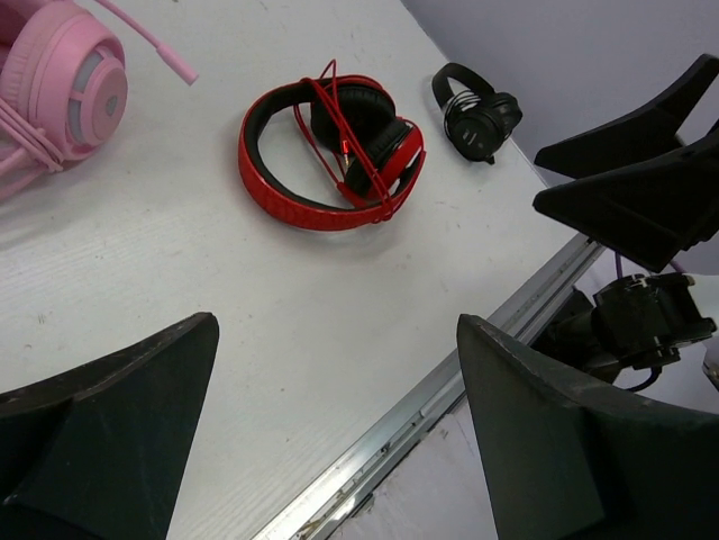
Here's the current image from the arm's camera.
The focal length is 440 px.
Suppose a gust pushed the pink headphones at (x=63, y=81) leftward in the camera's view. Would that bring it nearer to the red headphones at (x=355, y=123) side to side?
no

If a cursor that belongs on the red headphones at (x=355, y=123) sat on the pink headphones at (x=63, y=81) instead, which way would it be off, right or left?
left

